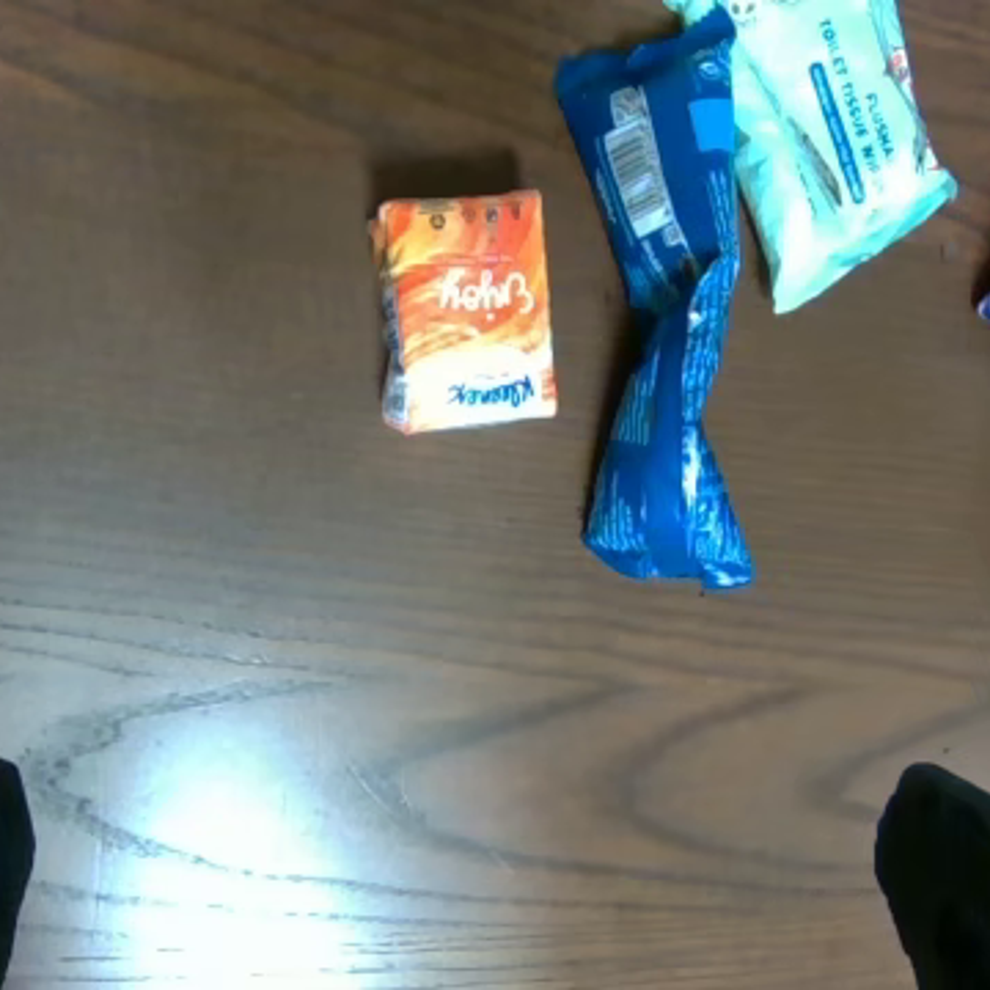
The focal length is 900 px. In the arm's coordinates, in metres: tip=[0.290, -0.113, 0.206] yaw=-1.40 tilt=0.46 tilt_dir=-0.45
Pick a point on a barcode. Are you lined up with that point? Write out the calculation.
Barcode: at (628, 141)
Going straight down, the gripper lands at: (267, 538)
Gap right in the image ≈ 0.113 m
Gap up in the image ≈ 0.133 m
Image right, in the arm's axes = (cos(yaw), sin(yaw)) = (cos(-1.40), sin(-1.40)) = (0.170, -0.985)
Image up, in the arm's axes = (-sin(yaw), cos(yaw)) = (0.985, 0.170)
Move = gap right × image right + gap up × image up = 0.113 × (0.170, -0.985) + 0.133 × (0.985, 0.170) = (0.150, -0.089) m
Goal = tip + move = (0.290, -0.113) + (0.150, -0.089) = (0.440, -0.202) m
Length of the move = √(0.150² + (-0.089)²) = 0.174 m
Lined up (within 0.02 m)? 0.174 ≥ 0.02, so no
